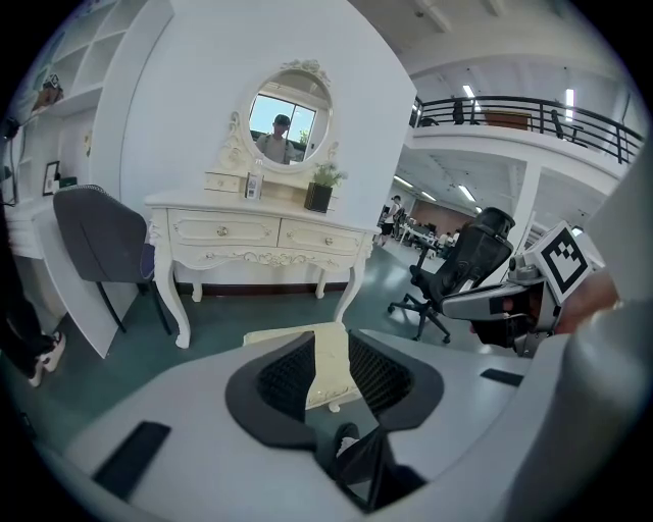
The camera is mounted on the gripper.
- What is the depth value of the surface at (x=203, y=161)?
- Its depth is about 590 millimetres.
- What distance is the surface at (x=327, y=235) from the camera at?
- Roughly 634 millimetres from the viewpoint.
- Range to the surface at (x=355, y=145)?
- Close to 896 millimetres.
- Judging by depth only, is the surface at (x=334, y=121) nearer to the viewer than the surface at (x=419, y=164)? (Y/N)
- Y
